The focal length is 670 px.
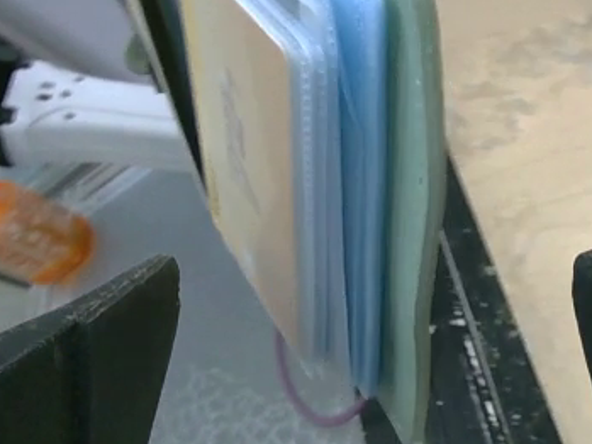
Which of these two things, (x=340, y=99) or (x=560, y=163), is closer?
(x=340, y=99)

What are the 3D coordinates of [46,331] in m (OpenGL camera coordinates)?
(-0.036, -0.016, -0.103)

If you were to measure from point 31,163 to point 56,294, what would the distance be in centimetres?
46.5

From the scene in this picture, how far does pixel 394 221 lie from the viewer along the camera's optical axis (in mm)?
112

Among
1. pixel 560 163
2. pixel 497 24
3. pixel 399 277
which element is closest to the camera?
pixel 399 277

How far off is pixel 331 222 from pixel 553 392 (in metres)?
0.400

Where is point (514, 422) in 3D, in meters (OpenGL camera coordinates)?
(0.156, -0.144, -0.466)

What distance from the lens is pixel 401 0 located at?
0.290 feet

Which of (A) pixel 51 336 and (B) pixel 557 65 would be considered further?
(B) pixel 557 65

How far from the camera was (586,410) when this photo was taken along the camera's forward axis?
435mm

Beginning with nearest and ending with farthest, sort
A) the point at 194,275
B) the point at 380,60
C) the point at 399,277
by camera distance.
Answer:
1. the point at 380,60
2. the point at 399,277
3. the point at 194,275

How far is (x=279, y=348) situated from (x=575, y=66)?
0.370 metres

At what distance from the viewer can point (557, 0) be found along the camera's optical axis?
0.589 m

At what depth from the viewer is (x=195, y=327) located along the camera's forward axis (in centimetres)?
72.4

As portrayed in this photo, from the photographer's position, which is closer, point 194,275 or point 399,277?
point 399,277

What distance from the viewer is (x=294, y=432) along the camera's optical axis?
0.582m

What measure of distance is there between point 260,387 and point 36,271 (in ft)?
1.333

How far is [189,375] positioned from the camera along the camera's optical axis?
0.701m

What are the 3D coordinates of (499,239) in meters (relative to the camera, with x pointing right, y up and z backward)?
(0.167, -0.015, -0.533)

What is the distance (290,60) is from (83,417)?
63 millimetres

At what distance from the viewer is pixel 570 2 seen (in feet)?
1.899

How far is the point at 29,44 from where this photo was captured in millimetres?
776

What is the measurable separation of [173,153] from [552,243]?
29.6 cm
